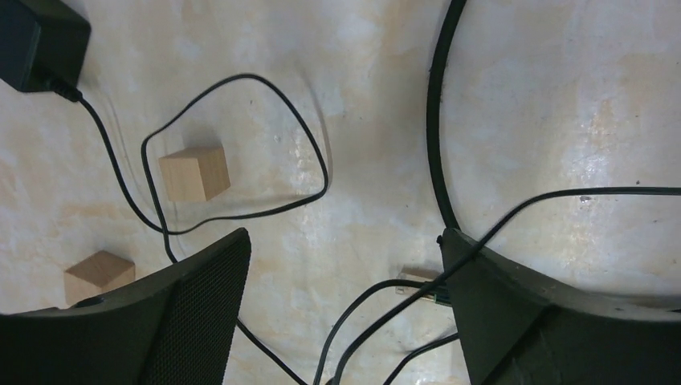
(1) How far from the camera would you say pixel <638, 220> is? Use mm. Digits only.
Solution: 163
(2) does pixel <124, 194> sit closer to the lens than pixel <253, 151> does
Reply YES or NO.
Solution: NO
(3) Is pixel <435, 273> less than 400 millimetres out from the lens? Reply YES or NO.
Solution: YES
(4) How far from the camera would you say pixel <274, 127> is? Use mm. Digits only.
Solution: 190
